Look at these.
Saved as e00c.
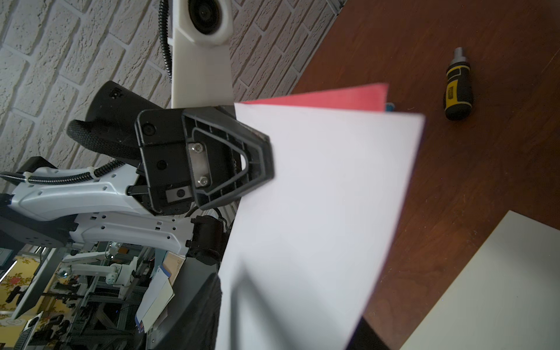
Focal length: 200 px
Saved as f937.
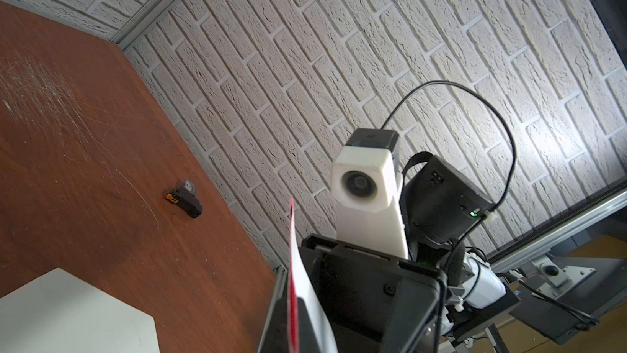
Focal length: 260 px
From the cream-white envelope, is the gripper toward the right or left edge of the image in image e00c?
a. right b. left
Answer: b. left
